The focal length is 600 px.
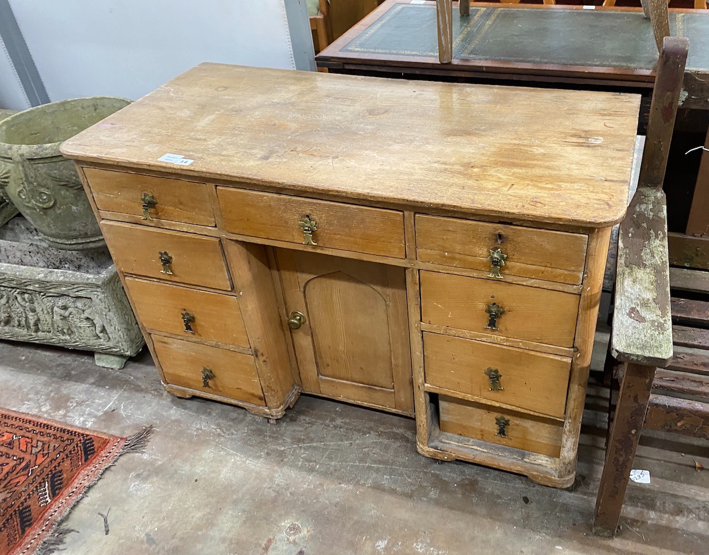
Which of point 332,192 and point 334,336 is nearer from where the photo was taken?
point 332,192

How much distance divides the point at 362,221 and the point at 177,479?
105cm

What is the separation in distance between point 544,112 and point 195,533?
1.48 meters

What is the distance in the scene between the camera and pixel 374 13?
2498mm

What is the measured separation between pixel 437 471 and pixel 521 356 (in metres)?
0.55

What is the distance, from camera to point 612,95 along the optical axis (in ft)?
5.20

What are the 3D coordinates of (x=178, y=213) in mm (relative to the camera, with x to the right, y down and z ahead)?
(-449, -162, 1528)

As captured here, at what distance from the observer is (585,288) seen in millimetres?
1254

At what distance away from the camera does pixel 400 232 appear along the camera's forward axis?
133 centimetres

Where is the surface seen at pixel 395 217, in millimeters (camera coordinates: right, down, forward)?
(89, -130, 1307)

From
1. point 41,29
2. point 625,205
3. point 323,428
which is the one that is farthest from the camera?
point 41,29

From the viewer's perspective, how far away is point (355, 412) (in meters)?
2.00

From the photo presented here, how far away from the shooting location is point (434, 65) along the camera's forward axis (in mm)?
1976

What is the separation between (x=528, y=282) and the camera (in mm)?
1290

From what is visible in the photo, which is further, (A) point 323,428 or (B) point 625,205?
(A) point 323,428

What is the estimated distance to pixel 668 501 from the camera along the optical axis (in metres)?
1.65

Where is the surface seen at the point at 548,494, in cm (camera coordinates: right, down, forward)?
(55, 62, 170)

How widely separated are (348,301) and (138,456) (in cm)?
86

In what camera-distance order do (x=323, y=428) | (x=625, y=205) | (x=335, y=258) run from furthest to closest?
(x=323, y=428) > (x=335, y=258) > (x=625, y=205)

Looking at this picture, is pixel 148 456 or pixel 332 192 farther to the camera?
pixel 148 456

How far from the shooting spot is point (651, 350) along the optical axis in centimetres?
113

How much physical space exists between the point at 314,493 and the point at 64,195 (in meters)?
1.26

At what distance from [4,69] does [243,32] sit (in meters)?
1.26
